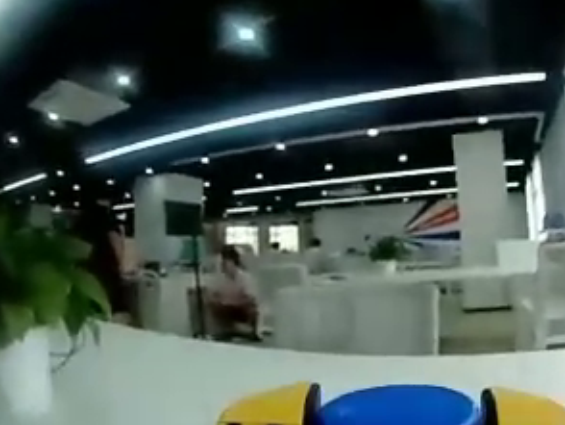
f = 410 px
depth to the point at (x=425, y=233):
471.1 cm
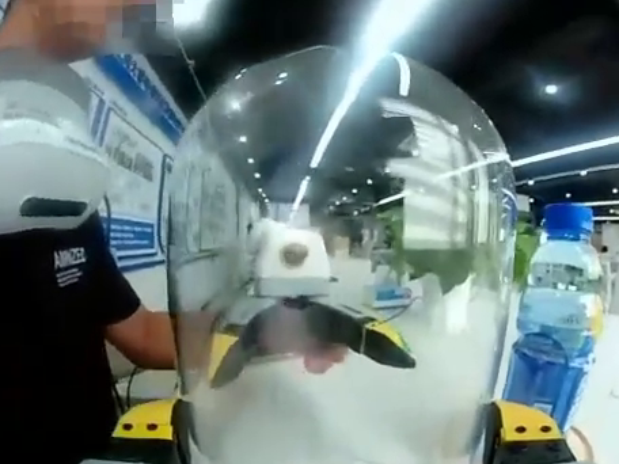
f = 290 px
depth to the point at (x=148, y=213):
248.2 cm
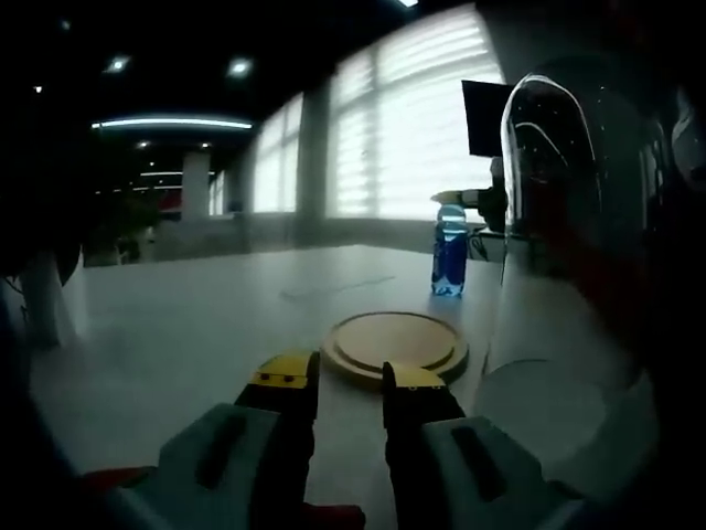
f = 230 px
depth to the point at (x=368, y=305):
41.7 cm
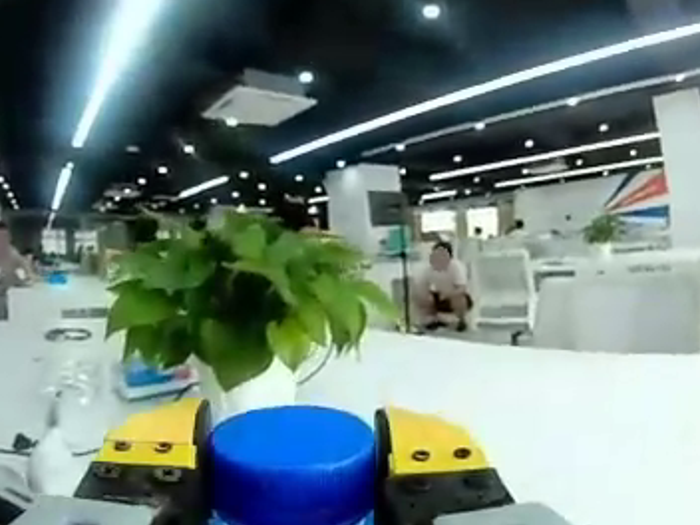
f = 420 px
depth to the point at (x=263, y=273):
45.4 cm
